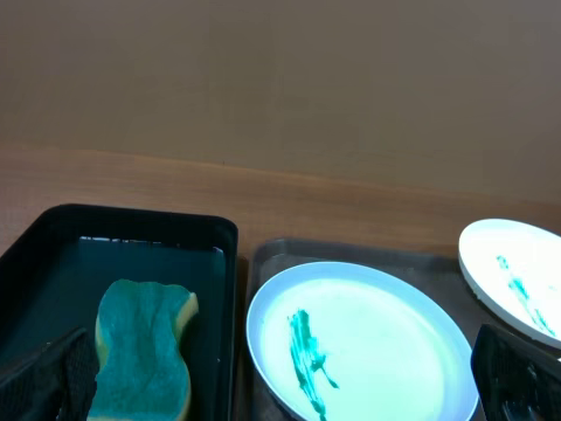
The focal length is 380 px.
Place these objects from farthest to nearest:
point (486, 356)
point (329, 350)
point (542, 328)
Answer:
point (542, 328) > point (329, 350) > point (486, 356)

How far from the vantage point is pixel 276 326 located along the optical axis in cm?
32.0

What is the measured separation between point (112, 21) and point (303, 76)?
0.262 metres

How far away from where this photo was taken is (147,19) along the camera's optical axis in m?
0.494

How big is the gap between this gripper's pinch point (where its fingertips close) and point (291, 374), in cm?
20.9

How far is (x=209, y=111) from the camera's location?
562 mm

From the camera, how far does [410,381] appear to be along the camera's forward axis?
293 millimetres

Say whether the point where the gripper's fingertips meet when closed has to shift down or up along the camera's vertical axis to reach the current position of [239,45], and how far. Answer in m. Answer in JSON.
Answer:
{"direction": "up", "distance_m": 0.259}

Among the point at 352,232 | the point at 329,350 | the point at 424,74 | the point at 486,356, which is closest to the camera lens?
the point at 486,356

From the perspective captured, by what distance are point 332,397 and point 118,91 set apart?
48.7 cm

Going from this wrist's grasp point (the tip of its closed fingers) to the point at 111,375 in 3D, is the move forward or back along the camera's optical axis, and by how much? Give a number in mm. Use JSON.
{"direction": "forward", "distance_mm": 137}

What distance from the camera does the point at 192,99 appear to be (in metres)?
0.552

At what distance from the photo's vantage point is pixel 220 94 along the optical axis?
0.550m

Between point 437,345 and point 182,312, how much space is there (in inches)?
8.52

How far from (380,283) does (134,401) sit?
243mm

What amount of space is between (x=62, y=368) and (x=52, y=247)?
0.330 metres

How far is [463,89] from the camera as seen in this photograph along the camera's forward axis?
0.563 metres

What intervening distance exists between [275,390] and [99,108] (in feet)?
1.570

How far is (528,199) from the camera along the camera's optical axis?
669 millimetres

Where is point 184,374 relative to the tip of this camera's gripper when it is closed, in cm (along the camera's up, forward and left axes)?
(-7.1, 14.6, 6.1)

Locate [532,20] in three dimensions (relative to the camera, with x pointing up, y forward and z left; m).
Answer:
(0.263, 0.517, -0.349)

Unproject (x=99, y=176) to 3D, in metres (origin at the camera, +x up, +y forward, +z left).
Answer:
(0.047, 0.522, 0.248)

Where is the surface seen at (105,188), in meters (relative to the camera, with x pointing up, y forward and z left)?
(0.028, 0.492, 0.226)

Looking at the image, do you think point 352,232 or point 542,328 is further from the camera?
point 352,232

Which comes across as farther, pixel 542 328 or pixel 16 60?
pixel 16 60

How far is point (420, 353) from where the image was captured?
0.319 metres
